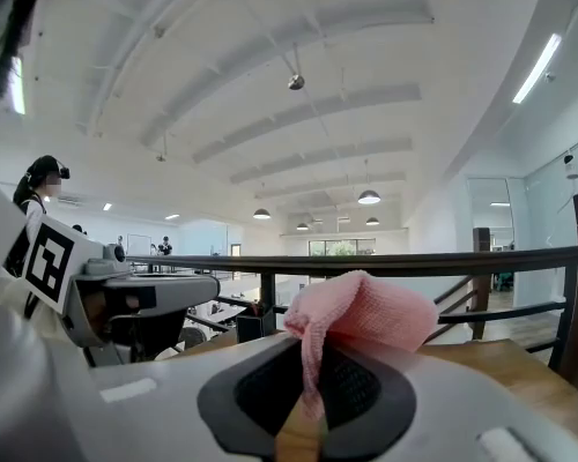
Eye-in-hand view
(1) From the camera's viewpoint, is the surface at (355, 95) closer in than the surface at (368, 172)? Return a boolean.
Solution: true
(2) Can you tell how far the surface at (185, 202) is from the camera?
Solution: ~6.15 m
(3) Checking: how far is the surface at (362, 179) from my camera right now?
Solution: ~5.45 m
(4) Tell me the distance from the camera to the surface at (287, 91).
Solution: ~2.86 m
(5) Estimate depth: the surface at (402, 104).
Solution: ~2.65 m
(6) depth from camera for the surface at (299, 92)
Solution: ~2.88 m
